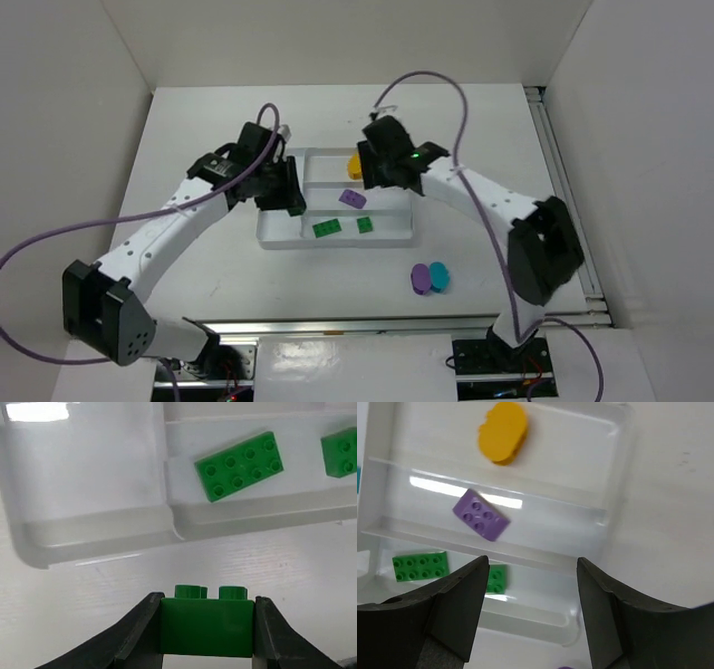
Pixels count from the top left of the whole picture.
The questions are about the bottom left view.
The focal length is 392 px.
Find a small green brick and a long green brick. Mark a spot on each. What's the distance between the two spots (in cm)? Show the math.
Small green brick: at (345, 451), depth: about 30.0 cm
Long green brick: at (239, 466), depth: about 29.1 cm
Gap in the image plane: about 8.4 cm
Depth gap = 30.0 - 29.1 = 0.9 cm
Distance = sqrt(gap in the image plane^2 + depth gap^2) = sqrt(8.4^2 + 0.9^2) = 8.4 cm
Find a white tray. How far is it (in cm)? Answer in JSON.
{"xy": [89, 532], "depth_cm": 28.7}
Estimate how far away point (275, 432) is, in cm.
30.0
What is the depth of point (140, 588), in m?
0.317
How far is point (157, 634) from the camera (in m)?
0.130
